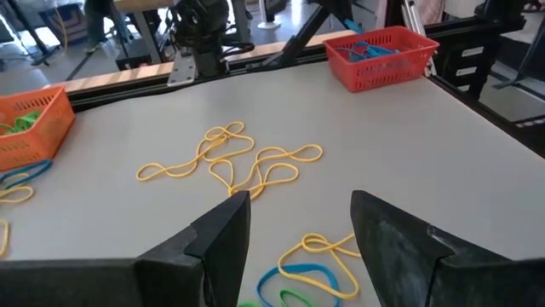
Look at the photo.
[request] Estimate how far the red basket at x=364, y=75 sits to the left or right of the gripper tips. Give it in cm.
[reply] right 12.5
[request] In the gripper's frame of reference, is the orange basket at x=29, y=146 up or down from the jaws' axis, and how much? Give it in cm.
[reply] down 6.0
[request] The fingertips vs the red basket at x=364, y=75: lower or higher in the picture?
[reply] lower
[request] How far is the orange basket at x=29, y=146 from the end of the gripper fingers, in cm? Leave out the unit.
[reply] 44.0
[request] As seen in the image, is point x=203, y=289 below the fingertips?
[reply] yes
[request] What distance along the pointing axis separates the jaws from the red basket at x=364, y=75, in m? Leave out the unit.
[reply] 0.345
